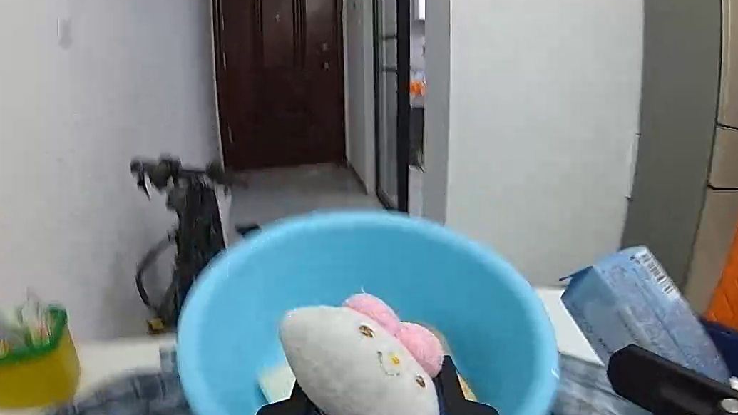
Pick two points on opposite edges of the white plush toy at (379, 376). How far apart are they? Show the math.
Real span ≈ 4.1 cm
Opposite edges: (284, 318), (438, 412)
Span in the image = √((438 - 284)² + (412 - 318)²) = 180 px
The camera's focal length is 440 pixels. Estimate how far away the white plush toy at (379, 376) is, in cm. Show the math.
Depth = focal length · real span / span in the image = 440 · 4.1 / 180 = 10.0 cm
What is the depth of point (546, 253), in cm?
191.8
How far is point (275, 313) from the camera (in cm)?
44.1
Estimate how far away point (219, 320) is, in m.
0.361
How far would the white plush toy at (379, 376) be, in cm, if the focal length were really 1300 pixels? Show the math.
Depth = focal length · real span / span in the image = 1300 · 4.1 / 180 = 29.6 cm
